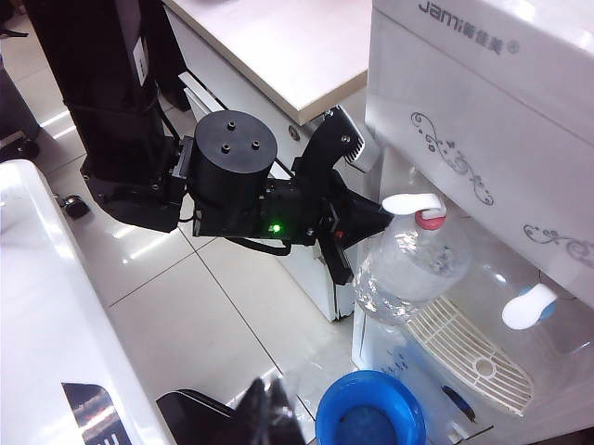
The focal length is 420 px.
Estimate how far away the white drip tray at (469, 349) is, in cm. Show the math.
Actual size ≈ 5.7 cm
Edge pixels: (456, 378), (490, 342)
Size in pixels = √((490 - 456)² + (378 - 342)²) = 50 px
Distance from the camera = focal length × actual size / size in pixels = 420 × 5.7 / 50 = 47.9 cm
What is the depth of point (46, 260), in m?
0.385
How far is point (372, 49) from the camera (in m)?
0.318
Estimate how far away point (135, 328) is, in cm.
120.5
